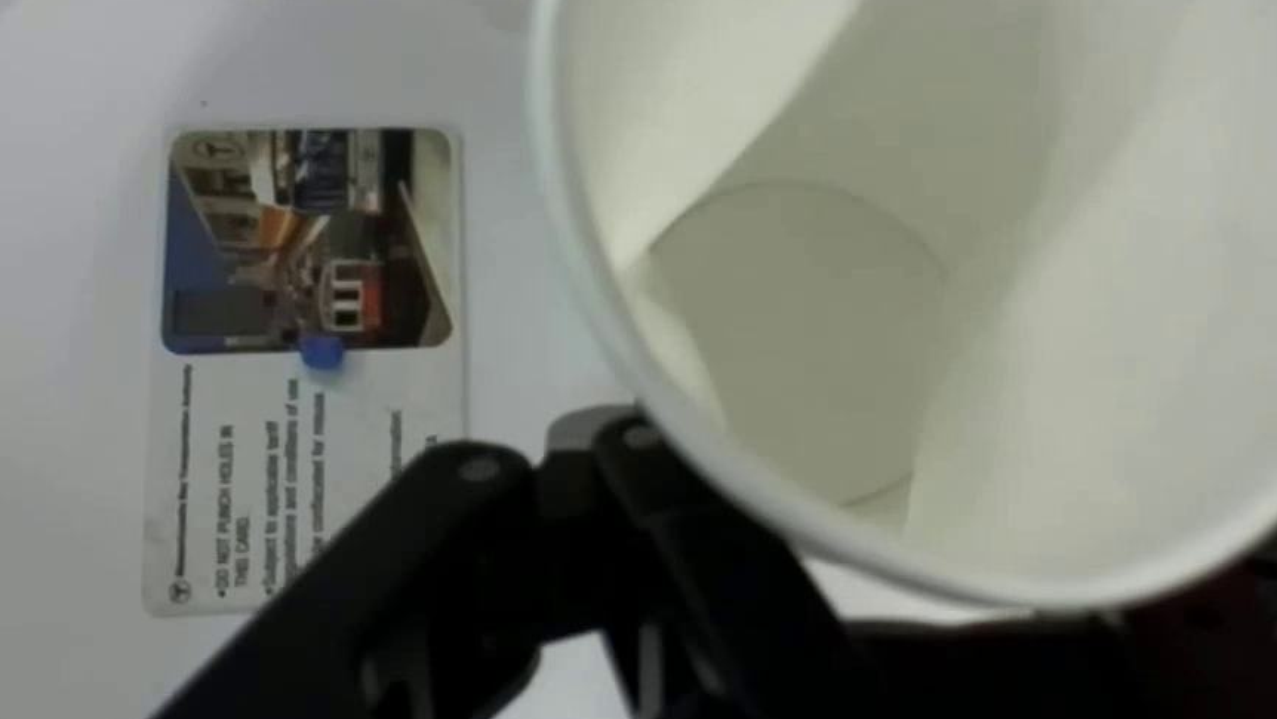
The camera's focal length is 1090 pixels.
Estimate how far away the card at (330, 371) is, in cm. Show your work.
Physical size ~ 5.2 cm
Endpoints: (154, 371), (462, 371)
Size in pixels = 462 - 154 = 308 px
Depth = focal length * physical size / size in pixels = 1090 * 5.2 / 308 = 18.4 cm
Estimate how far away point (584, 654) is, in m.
0.18
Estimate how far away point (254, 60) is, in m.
0.20
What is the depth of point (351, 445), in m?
0.18
